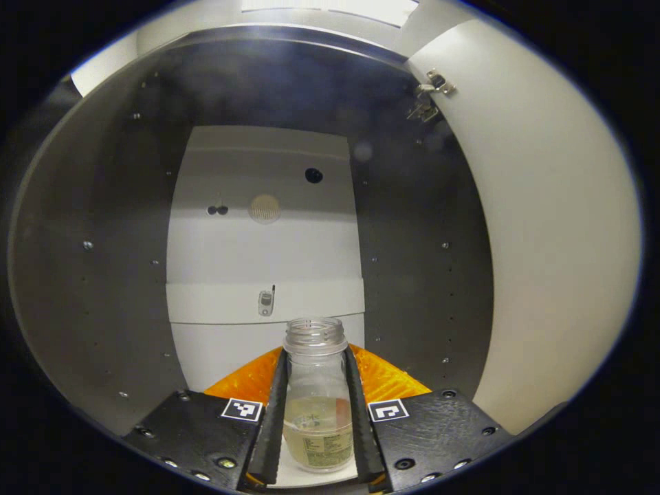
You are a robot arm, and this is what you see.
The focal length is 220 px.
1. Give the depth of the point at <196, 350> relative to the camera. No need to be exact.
284 millimeters
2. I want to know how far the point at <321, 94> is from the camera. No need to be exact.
300 millimeters
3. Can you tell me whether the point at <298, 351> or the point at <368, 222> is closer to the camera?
The point at <298, 351>
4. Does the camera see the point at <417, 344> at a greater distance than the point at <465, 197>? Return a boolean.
True
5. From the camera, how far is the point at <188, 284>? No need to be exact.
300 millimeters
